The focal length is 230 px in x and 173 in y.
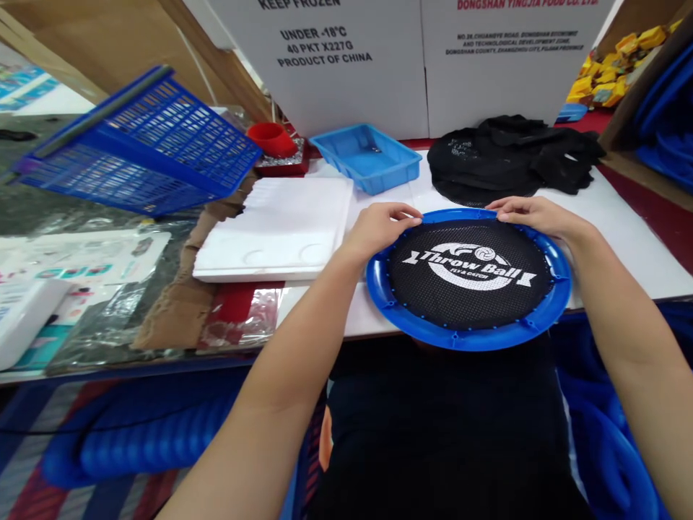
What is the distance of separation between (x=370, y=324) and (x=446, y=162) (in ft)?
1.438

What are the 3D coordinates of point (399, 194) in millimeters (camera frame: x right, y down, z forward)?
(96, -169, 449)

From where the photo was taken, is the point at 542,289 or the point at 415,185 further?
the point at 415,185

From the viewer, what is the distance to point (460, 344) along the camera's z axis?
0.863 feet

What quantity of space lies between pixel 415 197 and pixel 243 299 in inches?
13.69

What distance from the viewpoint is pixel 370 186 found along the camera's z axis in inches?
17.33

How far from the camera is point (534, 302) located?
0.245m

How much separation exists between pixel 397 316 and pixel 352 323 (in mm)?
74

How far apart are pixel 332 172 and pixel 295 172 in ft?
0.234

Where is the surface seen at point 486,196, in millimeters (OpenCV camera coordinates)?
(243, -158, 372)

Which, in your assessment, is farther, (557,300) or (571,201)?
(571,201)

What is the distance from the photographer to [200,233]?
442 mm

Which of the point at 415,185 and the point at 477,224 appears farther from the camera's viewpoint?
the point at 415,185

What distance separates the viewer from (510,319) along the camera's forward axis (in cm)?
24.7

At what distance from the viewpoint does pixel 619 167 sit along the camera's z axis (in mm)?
310

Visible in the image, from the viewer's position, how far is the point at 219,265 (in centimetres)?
40.9

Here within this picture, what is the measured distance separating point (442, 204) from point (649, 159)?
1.523 ft

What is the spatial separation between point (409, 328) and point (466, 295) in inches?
3.66

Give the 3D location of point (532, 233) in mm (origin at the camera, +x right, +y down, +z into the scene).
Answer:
(287, -58, 300)

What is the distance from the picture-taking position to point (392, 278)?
1.091 ft

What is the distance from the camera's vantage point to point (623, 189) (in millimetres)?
290
